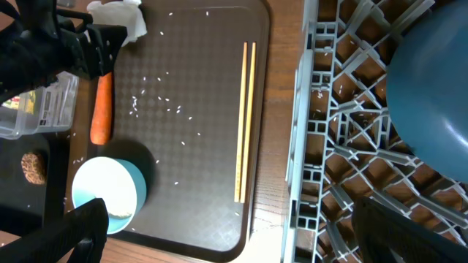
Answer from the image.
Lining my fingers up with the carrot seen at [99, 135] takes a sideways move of 22.1cm left.
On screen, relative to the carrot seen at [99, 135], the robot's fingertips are lower.
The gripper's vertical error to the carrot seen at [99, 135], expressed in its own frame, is 10.0cm down.
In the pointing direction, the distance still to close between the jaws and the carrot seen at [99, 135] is 28.0cm.
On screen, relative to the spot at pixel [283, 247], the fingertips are higher.
